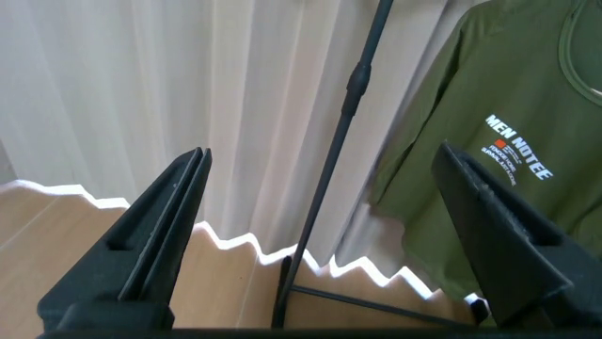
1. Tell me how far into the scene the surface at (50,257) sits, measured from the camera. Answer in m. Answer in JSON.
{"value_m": 1.009}
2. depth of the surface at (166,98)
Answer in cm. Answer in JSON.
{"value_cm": 83.1}
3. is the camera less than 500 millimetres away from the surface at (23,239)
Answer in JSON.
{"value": false}
